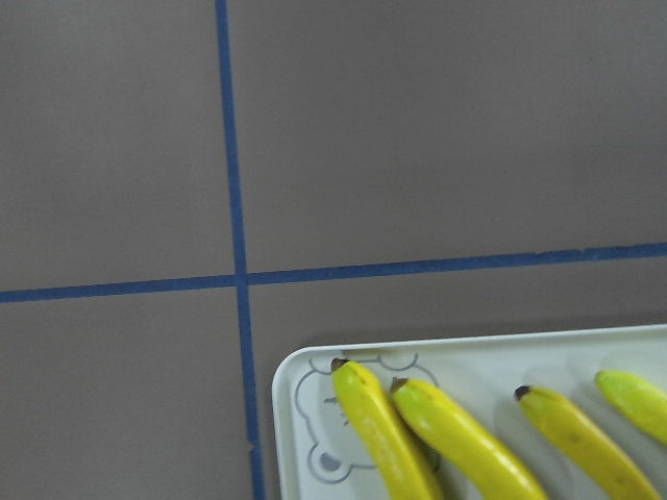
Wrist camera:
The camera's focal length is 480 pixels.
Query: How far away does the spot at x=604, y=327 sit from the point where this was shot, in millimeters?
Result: Estimated at 366 mm.
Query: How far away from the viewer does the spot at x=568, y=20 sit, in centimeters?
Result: It's roughly 38.0 cm from the lens.
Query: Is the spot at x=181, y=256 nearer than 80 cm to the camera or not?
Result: yes
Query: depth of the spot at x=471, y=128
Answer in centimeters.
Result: I'd estimate 38.5 cm.
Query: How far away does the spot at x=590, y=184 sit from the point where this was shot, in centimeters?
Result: Close to 37.2 cm.
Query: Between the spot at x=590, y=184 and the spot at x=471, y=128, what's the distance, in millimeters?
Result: Estimated: 100 mm.
